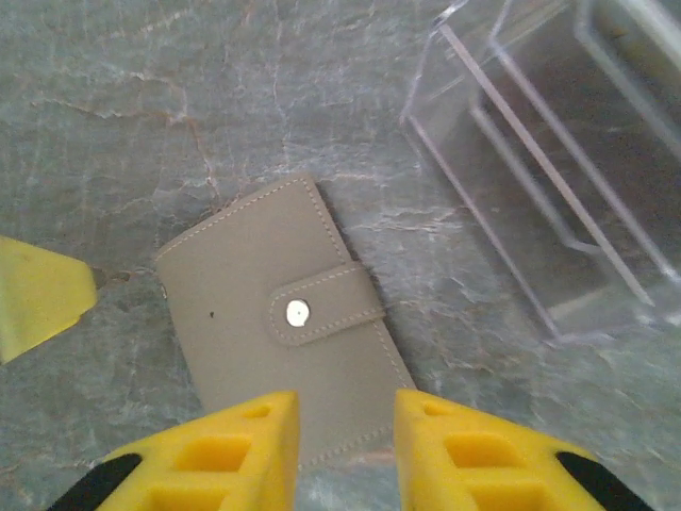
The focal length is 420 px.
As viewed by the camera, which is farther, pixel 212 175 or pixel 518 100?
pixel 212 175

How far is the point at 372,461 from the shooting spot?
15.7cm

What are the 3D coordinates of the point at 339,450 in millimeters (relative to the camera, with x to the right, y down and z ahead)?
(-2, 77, 161)

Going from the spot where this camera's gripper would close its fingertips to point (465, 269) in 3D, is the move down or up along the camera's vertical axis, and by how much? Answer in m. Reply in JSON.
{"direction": "up", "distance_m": 0.029}

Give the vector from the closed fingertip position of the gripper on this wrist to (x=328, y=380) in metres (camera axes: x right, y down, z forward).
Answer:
(-0.007, 0.014, 0.065)

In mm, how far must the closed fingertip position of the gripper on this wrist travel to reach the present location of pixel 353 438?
76

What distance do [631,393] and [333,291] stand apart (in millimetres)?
107

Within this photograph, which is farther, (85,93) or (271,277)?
(85,93)

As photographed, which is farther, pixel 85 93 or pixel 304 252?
pixel 85 93

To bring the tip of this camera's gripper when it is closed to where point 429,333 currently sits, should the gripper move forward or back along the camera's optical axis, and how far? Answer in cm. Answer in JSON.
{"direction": "forward", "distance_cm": 6.3}

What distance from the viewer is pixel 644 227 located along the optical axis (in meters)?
0.14

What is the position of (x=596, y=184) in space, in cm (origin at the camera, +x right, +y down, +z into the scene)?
(8.9, -2.4, 14.6)

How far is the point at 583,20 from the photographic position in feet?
0.50

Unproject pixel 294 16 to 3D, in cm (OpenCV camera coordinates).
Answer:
(-2.3, -10.7, 18.7)

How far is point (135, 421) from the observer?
0.19 m

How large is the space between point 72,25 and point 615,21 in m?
0.26

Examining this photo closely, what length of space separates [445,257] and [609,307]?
0.189 ft

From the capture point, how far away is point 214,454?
0.239ft

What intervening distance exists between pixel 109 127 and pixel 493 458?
0.22m

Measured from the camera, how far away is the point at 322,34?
18.2 centimetres

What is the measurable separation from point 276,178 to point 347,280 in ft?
0.19

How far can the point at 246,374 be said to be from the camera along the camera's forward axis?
16.4 centimetres

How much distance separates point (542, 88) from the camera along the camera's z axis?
0.15 meters

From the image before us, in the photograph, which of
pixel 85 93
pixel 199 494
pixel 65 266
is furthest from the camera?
pixel 85 93

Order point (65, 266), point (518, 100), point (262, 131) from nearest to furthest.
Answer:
1. point (65, 266)
2. point (518, 100)
3. point (262, 131)

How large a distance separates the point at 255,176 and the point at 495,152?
10.0cm

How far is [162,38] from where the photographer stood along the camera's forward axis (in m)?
0.21
